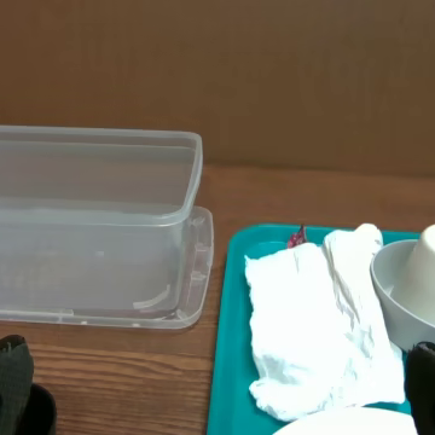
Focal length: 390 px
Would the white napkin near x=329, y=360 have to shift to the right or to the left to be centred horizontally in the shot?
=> Left.
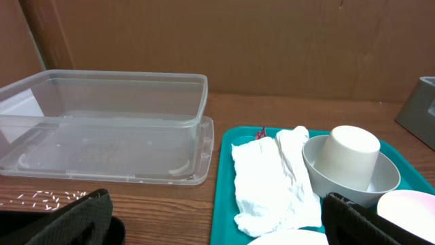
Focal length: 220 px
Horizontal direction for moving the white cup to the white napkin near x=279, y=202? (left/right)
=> Left.
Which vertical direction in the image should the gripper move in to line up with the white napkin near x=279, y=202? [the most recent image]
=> Down.
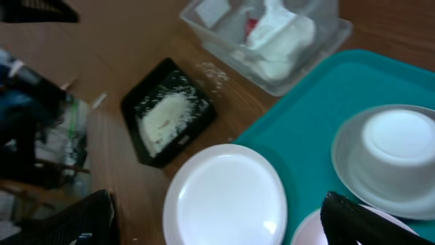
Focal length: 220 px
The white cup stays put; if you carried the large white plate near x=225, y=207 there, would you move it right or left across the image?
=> Right.
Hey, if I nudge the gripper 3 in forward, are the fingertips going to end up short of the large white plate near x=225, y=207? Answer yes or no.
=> Yes.
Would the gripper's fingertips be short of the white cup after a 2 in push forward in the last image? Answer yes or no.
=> Yes.
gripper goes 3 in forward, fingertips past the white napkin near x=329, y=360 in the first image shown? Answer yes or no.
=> No.
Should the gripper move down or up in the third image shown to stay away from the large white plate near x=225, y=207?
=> Up.
